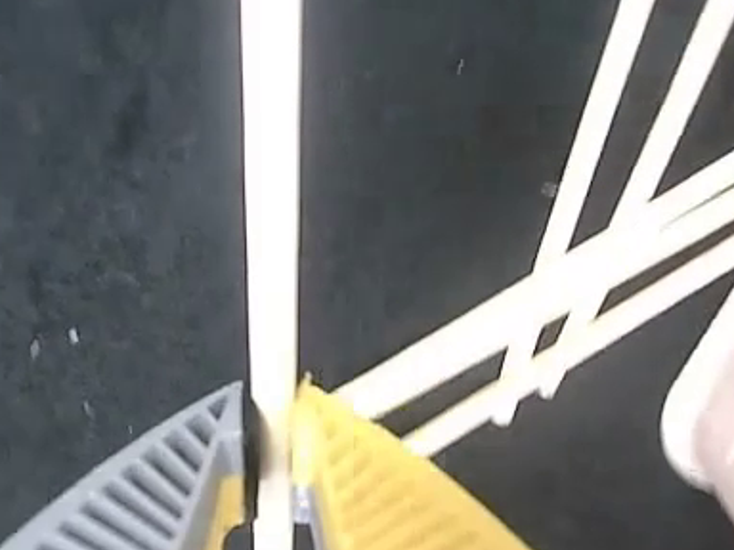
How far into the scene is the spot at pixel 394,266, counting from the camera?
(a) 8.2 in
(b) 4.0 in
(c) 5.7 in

(a)

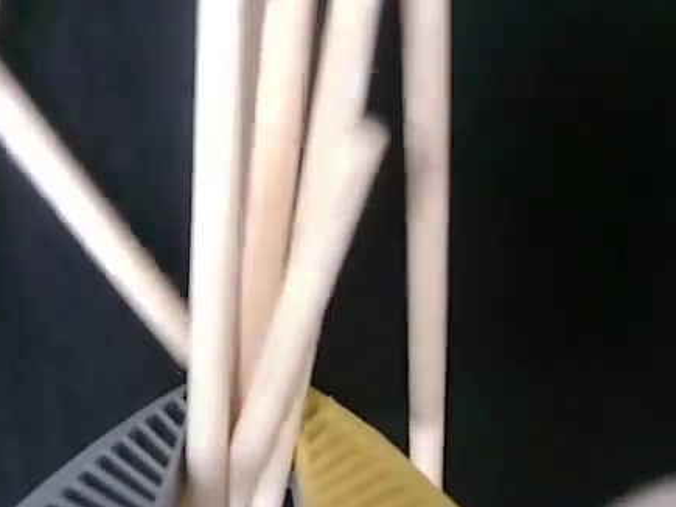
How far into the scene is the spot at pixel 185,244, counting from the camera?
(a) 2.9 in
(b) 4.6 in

(b)

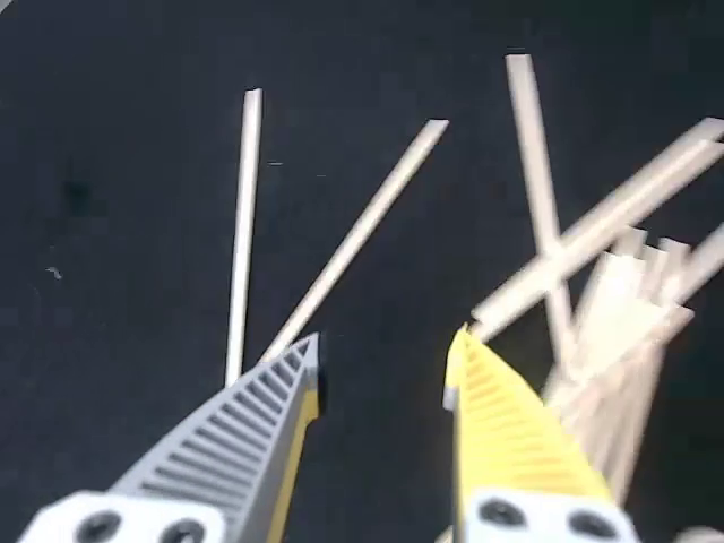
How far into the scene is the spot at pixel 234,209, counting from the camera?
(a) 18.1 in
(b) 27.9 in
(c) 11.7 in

(c)

